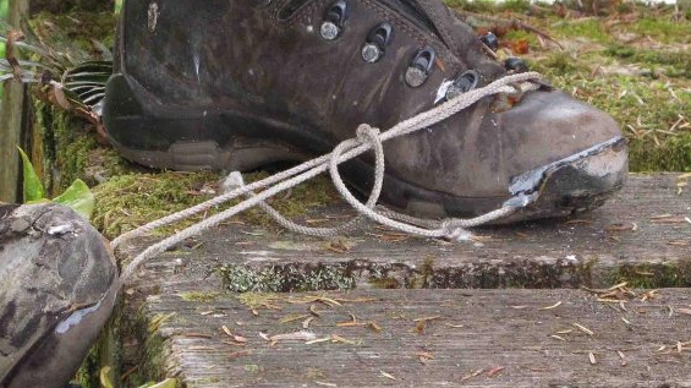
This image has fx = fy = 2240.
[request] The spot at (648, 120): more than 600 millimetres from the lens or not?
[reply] yes
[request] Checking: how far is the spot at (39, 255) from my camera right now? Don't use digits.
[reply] one thousand forty millimetres
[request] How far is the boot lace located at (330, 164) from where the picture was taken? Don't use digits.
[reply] one thousand one hundred seventy-five millimetres
